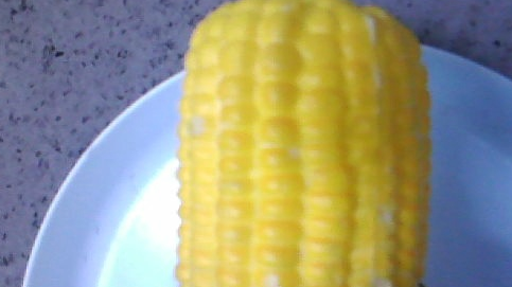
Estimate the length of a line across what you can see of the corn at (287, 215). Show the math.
Physical size ≈ 4.6 cm
Edges: (181, 215), (428, 217)
Apparent size = √((428 - 181)² + (217 - 215)²) = 247 px
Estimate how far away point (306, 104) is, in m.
0.09
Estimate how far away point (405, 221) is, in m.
0.09
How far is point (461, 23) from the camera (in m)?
0.16
